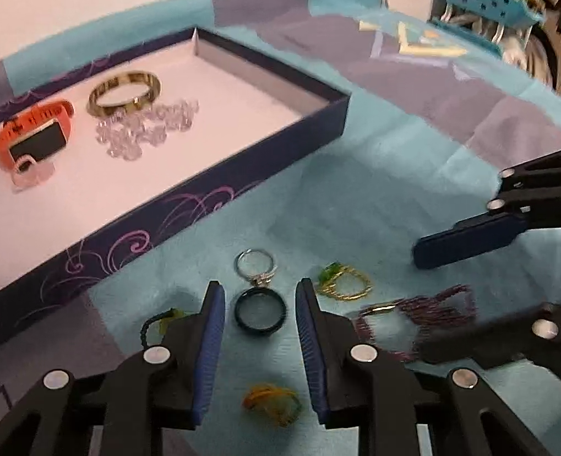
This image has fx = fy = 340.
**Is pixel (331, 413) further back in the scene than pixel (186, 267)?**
No

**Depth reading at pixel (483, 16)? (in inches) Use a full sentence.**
Seen from the camera, pixel (483, 16) lies at a depth of 24.3 inches.

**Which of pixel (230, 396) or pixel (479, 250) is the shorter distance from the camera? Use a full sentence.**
Comparing pixel (230, 396) with pixel (479, 250), the nearer to the camera is pixel (230, 396).

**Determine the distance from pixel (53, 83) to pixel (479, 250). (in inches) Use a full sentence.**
As the crow flies, pixel (53, 83) to pixel (479, 250) is 12.5 inches.

